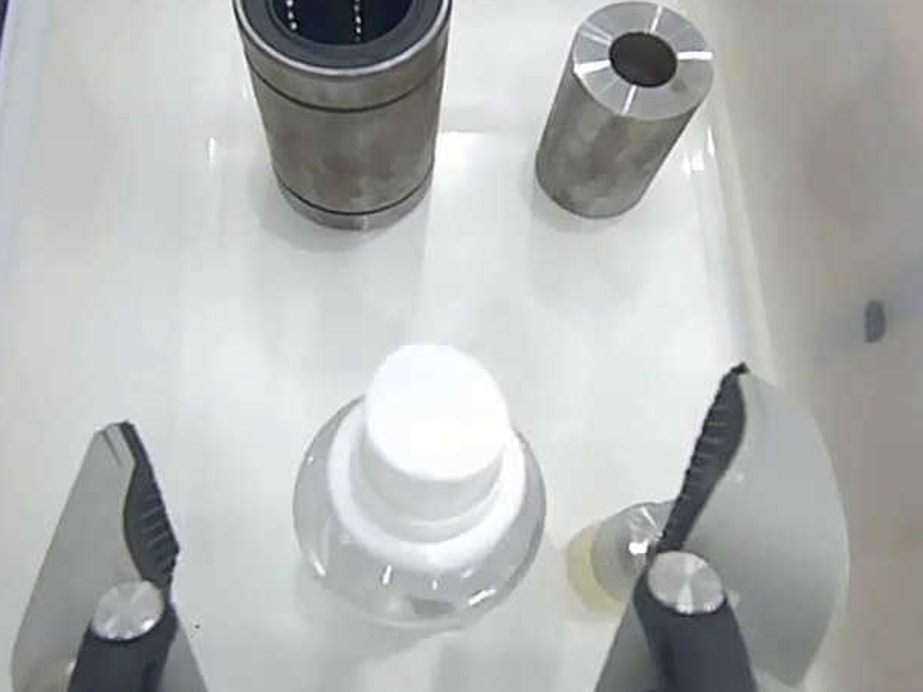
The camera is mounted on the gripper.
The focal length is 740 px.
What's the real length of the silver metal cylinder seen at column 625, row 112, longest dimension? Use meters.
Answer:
About 0.062m.
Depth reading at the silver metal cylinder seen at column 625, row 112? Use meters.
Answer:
About 0.185m.
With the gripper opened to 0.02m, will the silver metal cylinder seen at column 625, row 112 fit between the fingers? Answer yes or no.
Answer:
No.
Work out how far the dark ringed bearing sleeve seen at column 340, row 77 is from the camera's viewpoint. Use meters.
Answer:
About 0.163m.
